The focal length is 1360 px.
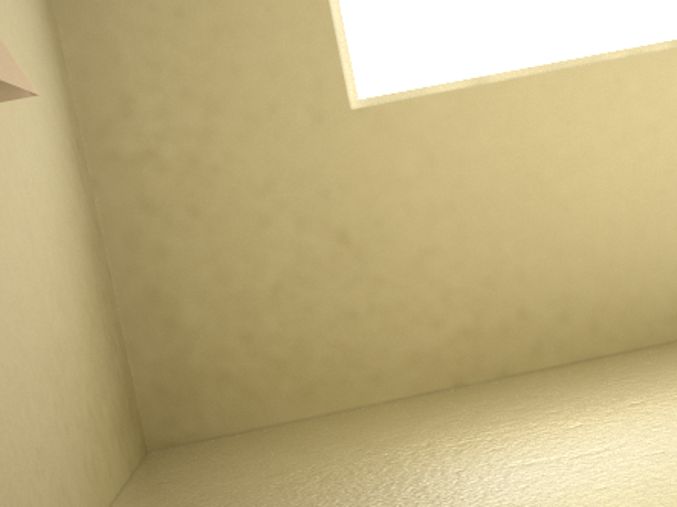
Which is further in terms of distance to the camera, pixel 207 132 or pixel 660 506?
pixel 207 132

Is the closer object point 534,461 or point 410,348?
point 534,461

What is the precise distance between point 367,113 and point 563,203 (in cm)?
113

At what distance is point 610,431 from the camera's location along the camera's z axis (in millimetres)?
5211

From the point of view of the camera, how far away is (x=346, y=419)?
22.4ft

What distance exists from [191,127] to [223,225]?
0.53 m

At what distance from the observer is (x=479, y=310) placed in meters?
7.08

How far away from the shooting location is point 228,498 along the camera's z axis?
548 cm

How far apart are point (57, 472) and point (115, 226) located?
226 cm

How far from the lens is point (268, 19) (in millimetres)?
7009

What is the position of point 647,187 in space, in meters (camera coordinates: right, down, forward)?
(1.63, -0.35, 7.07)

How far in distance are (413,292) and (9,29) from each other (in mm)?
2463

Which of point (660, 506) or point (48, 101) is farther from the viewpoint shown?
point (48, 101)

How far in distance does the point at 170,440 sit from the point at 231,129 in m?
1.64

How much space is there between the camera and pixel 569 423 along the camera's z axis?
5531mm

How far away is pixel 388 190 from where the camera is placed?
7.05m

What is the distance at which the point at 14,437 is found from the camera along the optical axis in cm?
449

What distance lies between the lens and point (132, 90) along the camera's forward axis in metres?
7.02

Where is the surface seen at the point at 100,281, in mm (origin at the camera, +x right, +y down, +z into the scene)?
(-1151, 137, 6693)

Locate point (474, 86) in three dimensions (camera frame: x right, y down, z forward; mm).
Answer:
(719, -884, 7128)

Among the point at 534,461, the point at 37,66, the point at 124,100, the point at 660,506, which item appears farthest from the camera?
the point at 124,100

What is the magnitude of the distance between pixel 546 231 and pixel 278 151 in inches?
57.3

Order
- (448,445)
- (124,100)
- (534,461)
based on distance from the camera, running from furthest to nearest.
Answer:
(124,100) > (448,445) > (534,461)
